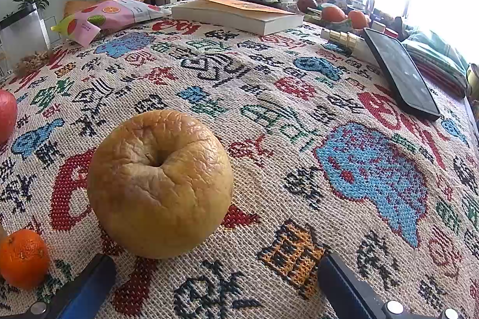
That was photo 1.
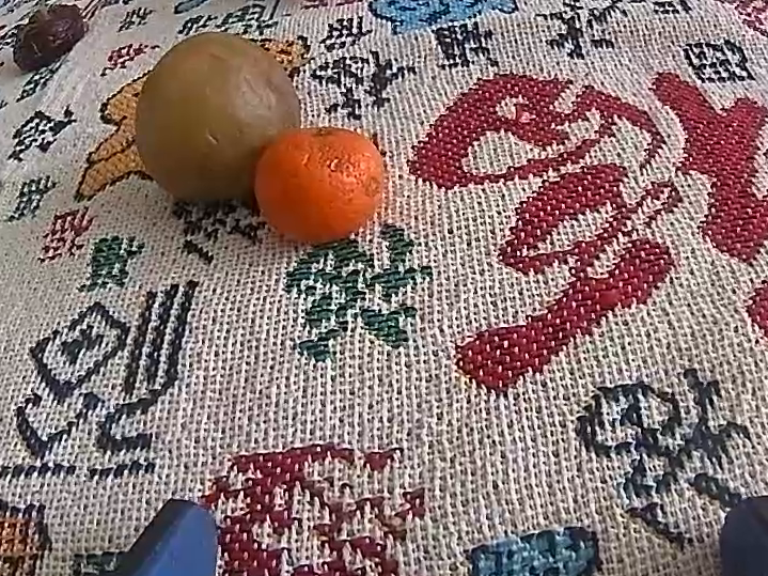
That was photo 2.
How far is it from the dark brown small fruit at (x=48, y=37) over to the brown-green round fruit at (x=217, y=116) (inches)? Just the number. 7.7
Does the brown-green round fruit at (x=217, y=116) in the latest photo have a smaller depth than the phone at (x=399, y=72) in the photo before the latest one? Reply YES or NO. YES
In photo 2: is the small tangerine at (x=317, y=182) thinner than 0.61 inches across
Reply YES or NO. NO
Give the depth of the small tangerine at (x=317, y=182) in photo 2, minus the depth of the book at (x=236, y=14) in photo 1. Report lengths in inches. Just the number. -5.5
